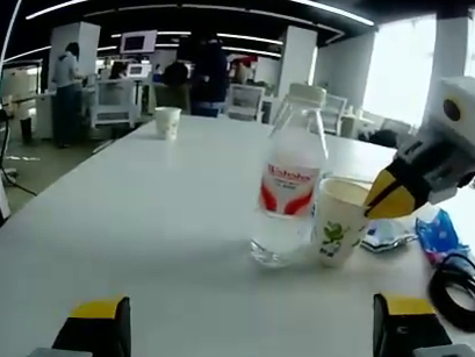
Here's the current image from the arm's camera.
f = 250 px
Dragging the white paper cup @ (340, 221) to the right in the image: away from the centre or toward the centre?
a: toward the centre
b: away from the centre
b: away from the centre
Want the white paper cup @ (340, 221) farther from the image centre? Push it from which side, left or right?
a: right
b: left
b: left
